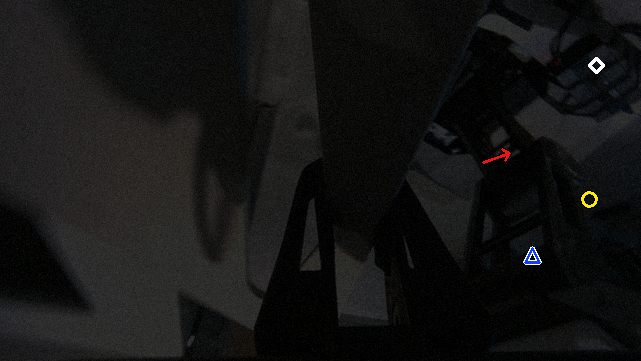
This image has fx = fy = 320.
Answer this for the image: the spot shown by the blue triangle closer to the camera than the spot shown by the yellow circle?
Yes
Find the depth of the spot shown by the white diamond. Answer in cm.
63.8 cm
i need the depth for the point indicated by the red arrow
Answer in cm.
66.7 cm
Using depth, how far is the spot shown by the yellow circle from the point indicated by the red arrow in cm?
86.1 cm
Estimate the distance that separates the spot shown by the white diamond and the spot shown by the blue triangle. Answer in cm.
49.5 cm
